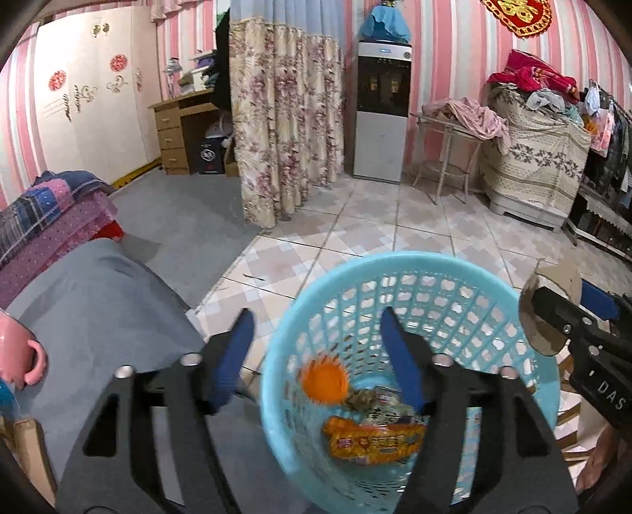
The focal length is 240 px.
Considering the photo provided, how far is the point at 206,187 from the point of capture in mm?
1675

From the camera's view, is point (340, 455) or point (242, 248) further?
point (242, 248)

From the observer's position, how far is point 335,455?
0.238 m

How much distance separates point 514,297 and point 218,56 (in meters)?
1.754

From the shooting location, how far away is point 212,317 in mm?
775

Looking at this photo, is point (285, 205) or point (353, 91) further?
point (353, 91)

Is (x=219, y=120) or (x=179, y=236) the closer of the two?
(x=179, y=236)

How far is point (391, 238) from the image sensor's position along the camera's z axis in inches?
44.54

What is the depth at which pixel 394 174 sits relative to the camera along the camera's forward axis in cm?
162.0

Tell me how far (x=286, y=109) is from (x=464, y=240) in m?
1.084

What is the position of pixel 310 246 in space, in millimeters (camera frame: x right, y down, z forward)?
(-24, -21, 1080)

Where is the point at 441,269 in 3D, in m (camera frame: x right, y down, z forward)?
(0.134, 0.019, 0.235)

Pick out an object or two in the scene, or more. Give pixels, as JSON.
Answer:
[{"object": "blue mesh basket", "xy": [415, 263]}]

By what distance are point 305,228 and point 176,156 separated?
1587 mm

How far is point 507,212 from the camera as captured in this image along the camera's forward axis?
1367mm

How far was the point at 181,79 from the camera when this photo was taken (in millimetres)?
1694

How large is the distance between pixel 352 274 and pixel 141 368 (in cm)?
20.5

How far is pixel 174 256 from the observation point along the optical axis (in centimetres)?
103.6
